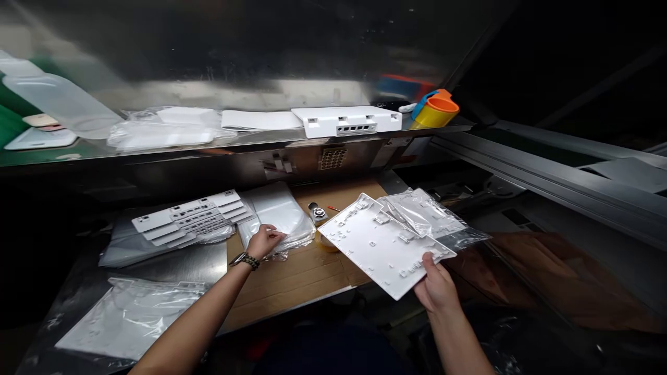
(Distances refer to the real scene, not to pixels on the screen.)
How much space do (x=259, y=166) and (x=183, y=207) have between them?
1.002ft

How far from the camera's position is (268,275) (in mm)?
491

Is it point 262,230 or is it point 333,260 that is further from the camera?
point 333,260

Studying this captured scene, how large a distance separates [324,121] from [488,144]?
66.2 cm

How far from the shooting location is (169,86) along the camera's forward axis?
296 millimetres

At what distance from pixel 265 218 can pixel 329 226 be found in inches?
11.33

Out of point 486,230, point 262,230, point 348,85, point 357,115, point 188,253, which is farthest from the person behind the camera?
point 486,230

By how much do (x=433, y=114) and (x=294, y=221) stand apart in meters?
0.569

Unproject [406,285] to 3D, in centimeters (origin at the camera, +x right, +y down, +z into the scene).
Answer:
(14.1, 24.0, 30.5)

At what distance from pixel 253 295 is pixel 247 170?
54.1 cm

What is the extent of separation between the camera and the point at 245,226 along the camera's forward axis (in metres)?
0.544

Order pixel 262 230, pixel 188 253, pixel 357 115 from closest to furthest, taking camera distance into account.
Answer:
pixel 357 115 → pixel 262 230 → pixel 188 253

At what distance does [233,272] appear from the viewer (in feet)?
1.129

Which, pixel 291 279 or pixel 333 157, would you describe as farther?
pixel 333 157

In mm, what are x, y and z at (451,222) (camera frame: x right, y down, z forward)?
(401, 146, 542)

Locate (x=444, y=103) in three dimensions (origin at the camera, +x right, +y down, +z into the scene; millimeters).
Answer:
(274, -273, 394)

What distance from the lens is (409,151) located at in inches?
36.70

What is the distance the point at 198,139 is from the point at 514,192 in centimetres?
94.0

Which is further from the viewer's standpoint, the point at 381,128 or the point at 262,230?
the point at 262,230

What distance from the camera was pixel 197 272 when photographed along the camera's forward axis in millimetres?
484

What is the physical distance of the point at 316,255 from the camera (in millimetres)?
532

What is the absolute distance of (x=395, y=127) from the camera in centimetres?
37.5

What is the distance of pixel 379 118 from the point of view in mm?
360
